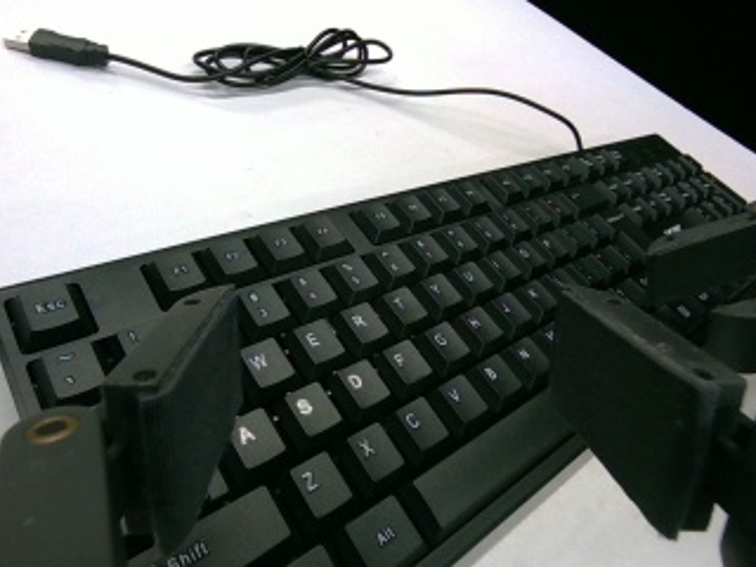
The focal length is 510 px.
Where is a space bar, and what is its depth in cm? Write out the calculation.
Pixel: (473, 476)
Edges: (469, 443), (503, 488)
Span in the image = √((503 − 469)² + (488 − 443)²) = 56 px
Actual span ≈ 1.6 cm
Distance = focal length × actual span ÷ span in the image = 510 × 1.6 ÷ 56 = 14.6 cm
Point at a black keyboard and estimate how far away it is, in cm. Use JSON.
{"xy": [402, 435], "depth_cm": 15.4}
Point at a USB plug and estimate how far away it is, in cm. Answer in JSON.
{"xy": [46, 43], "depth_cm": 25.0}
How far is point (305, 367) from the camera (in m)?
0.159
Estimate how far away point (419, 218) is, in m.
0.219
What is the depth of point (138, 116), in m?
0.246
